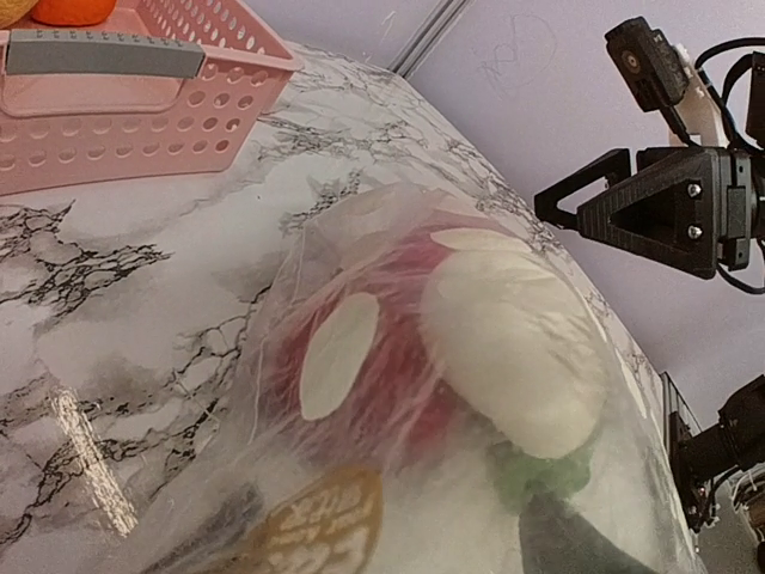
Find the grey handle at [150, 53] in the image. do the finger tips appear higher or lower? lower
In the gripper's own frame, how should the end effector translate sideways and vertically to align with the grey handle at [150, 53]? left 3.6 inches / up 4.8 inches
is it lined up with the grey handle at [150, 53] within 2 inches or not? no
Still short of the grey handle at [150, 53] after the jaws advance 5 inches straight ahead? no
